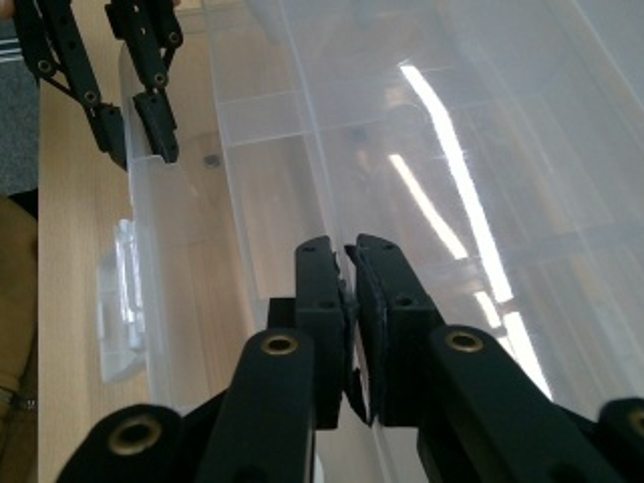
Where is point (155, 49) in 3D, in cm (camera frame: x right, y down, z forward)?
(-8.8, -10.1, 22.7)

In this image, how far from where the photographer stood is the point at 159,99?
236 mm

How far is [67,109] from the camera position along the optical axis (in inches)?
13.67

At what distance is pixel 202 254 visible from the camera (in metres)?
0.30

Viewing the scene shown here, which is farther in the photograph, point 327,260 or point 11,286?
point 11,286

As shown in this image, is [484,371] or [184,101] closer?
[484,371]

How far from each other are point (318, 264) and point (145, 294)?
0.12 metres

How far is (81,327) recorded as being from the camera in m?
0.28

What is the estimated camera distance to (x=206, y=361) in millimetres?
273

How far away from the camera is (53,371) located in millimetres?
264

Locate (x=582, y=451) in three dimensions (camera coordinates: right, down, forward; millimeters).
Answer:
(29, 23, 49)

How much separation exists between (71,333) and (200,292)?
0.08 meters

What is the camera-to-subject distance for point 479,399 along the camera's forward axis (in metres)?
0.06

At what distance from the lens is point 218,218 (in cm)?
31.7

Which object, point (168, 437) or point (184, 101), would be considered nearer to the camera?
point (168, 437)

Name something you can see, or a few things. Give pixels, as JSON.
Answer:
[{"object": "clear inner tray", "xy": [284, 111]}]

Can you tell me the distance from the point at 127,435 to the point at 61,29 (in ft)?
0.68

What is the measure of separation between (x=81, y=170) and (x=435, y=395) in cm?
33.6
